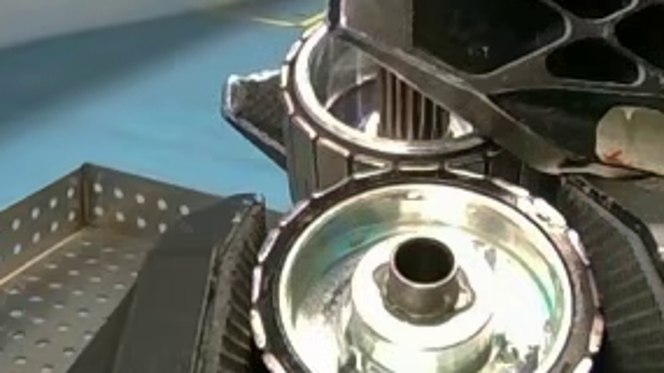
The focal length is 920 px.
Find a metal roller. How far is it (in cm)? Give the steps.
Pixel: (425, 311)
Edges: (264, 361), (592, 361)
Span in pixels = 592 - 264 = 328 px
Actual span ≈ 2.8 cm
Depth = focal length × actual span / span in pixels = 920 × 2.8 / 328 = 7.9 cm
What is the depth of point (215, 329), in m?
0.075
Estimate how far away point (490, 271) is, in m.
0.088
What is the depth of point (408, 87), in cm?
10.3
